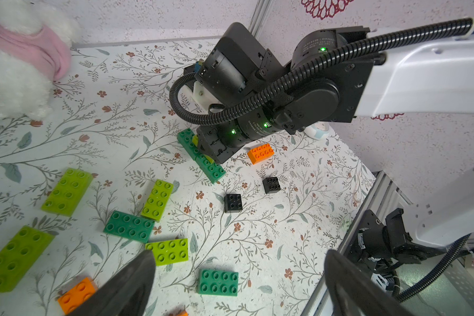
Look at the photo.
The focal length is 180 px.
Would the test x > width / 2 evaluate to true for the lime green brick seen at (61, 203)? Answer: no
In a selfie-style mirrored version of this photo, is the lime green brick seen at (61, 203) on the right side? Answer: yes
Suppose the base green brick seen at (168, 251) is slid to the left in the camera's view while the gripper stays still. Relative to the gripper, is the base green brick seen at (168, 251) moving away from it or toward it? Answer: away from it
